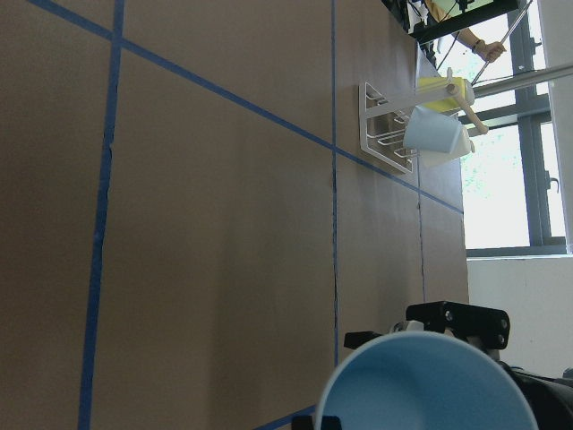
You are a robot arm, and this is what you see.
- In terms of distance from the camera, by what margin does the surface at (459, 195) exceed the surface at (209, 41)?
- about 832 mm
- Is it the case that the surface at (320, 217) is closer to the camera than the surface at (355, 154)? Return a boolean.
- true
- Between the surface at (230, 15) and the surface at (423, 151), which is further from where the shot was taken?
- the surface at (423, 151)
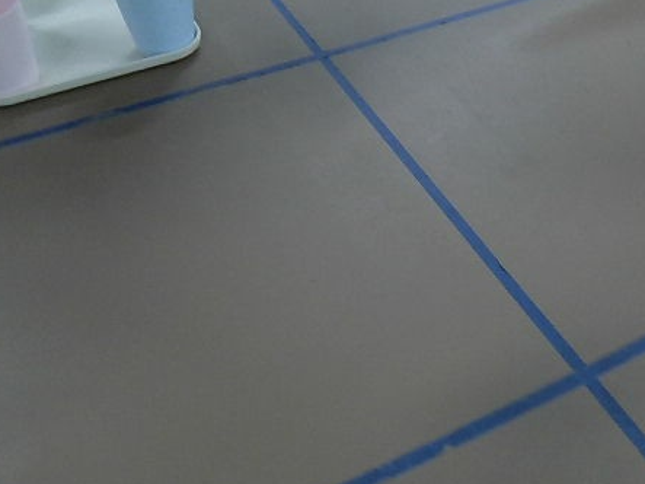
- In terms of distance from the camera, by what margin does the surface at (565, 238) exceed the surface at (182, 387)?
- about 68 mm
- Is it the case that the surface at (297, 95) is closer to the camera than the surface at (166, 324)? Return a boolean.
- false
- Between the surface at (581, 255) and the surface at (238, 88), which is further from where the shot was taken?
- the surface at (238, 88)
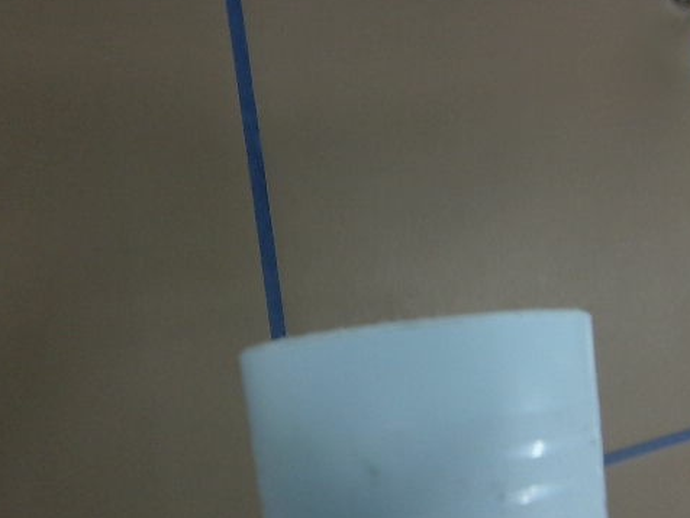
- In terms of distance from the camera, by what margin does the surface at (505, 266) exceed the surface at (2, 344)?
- about 112 mm
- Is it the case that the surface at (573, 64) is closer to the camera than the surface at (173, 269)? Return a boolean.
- false
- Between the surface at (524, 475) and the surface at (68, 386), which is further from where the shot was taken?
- the surface at (68, 386)
